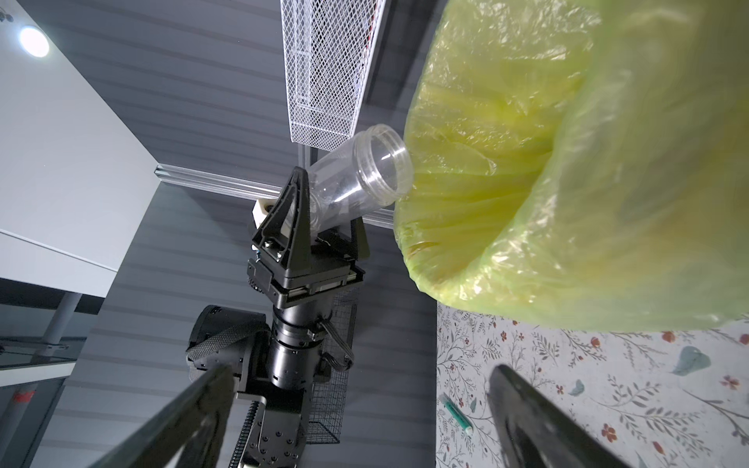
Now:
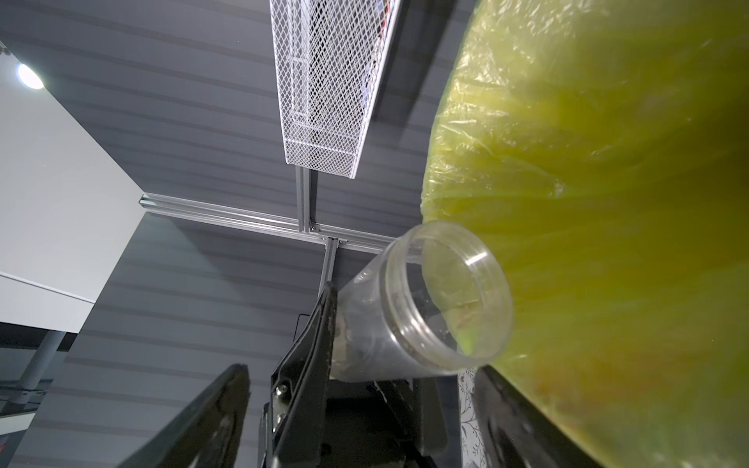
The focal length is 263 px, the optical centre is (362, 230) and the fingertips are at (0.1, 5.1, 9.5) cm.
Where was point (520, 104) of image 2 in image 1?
[468, 104]
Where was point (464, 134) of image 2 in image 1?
[429, 125]
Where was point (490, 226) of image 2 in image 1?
[443, 195]
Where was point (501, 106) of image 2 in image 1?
[455, 105]
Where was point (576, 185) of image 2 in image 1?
[505, 166]
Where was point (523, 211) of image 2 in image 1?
[468, 184]
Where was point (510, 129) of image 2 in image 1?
[461, 122]
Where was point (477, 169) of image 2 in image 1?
[436, 152]
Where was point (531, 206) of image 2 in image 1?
[474, 180]
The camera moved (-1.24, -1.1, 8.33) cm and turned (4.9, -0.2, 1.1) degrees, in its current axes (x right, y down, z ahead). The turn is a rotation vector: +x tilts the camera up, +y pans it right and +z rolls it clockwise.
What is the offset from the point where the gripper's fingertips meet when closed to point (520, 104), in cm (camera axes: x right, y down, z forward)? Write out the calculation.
In image 1: (468, 104)
Lens distortion: small
Corrected for the turn = (468, 104) rotated by (-4.9, 0.2, -1.1) degrees = (463, 129)
Disparity in x = 463 - 520 = -57 px
Pixels from centre = 463 - 362 = 101 px
Depth = (focal length * move right - pixels from centre * move ahead) / disparity = (263 * (-1.24) - 101 * 8.33) / (-57) = (-326.12 - 841.33) / (-57) = -1167.45 / (-57) = 20.5 cm
Right of the camera: about 12.4 cm
Down from the camera: about -9.2 cm
Offset = (right, down, depth) - fingertips = (12.4, -9.2, 20.5) - (0.1, 5.1, 9.5) = (12.3, -14.3, 11.0) cm
Between the fingers? no
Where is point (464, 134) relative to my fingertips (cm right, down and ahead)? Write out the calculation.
In image 1: (429, 125)
Lens distortion: small
Corrected for the turn = (429, 125) rotated by (-4.9, 0.2, -1.1) degrees = (426, 149)
Disparity in x = 426 - 464 = -38 px
Pixels from centre = 426 - 362 = 64 px
Depth = (focal length * move right - pixels from centre * move ahead) / disparity = (263 * (-1.24) - 64 * 8.33) / (-38) = (-326.12 - 533.12) / (-38) = -859.24 / (-38) = 22.6 cm
Right of the camera: about 8.8 cm
Down from the camera: about -7.7 cm
Offset = (right, down, depth) - fingertips = (8.8, -7.7, 22.6) - (0.1, 5.1, 9.5) = (8.7, -12.8, 13.1) cm
Between the fingers? no
